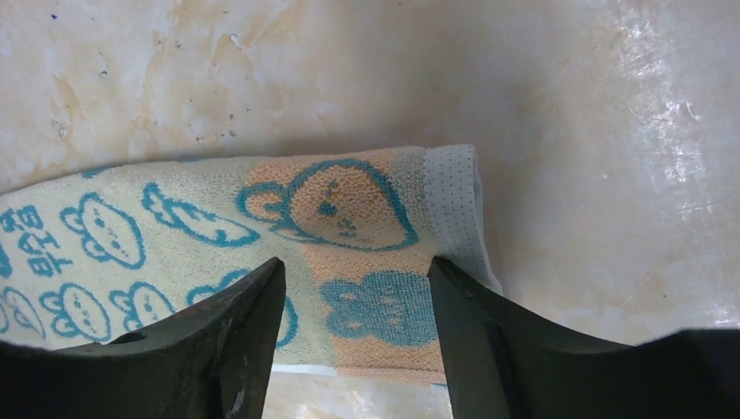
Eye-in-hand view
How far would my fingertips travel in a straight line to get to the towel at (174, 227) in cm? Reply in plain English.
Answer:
The gap from the gripper tips to the towel at (174, 227) is around 10.2 centimeters.
